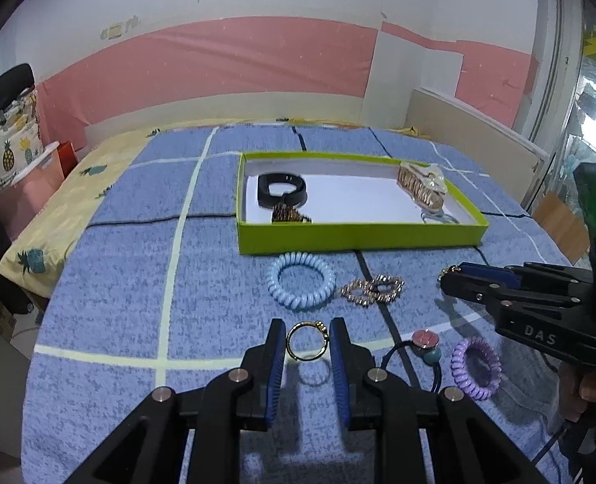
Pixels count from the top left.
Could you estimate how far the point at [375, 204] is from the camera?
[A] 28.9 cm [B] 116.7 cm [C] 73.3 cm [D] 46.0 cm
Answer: [A] 28.9 cm
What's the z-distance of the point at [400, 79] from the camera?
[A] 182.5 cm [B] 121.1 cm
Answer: [B] 121.1 cm
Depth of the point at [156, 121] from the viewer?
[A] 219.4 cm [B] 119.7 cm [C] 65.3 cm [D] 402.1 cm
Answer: [B] 119.7 cm
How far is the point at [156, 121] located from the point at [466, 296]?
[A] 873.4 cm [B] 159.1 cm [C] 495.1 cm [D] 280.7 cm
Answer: [B] 159.1 cm
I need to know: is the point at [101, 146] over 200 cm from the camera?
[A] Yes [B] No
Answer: [B] No
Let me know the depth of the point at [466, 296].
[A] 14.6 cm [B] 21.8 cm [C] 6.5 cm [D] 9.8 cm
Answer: [A] 14.6 cm
